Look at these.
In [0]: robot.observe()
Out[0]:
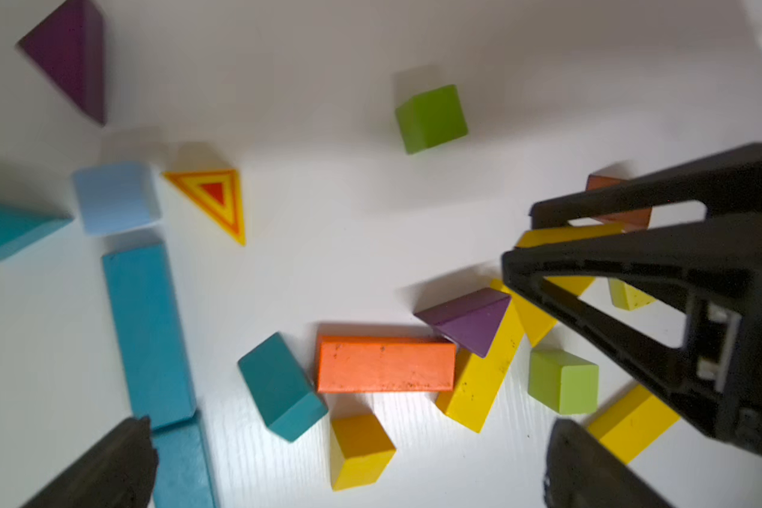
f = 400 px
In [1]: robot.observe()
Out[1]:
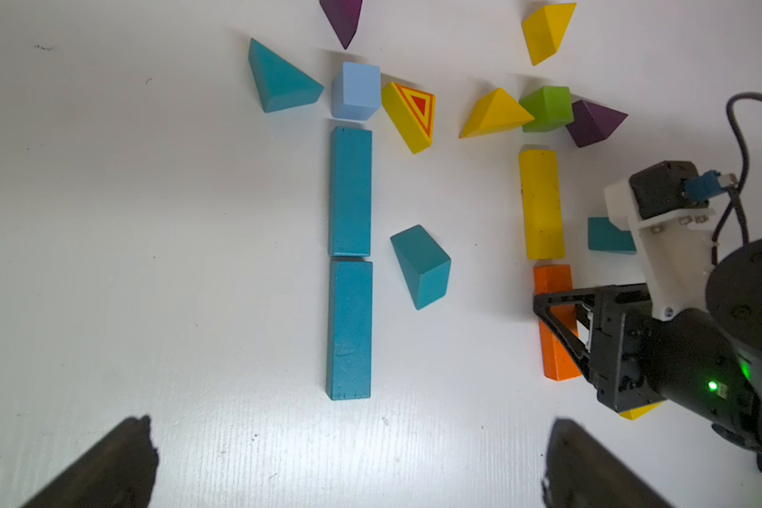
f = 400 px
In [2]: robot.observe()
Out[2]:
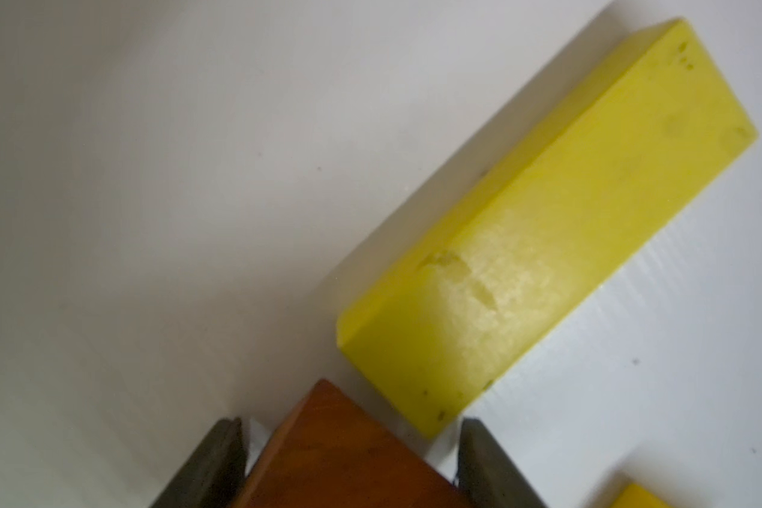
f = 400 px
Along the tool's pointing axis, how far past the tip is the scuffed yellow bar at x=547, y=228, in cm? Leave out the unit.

0.7

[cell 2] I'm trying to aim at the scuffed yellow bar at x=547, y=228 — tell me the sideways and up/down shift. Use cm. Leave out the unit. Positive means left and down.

-3.9, -5.0

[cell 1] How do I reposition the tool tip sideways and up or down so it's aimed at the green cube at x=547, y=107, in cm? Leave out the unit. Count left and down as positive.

-16.9, -0.8

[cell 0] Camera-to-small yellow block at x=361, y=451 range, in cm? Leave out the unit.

21.9

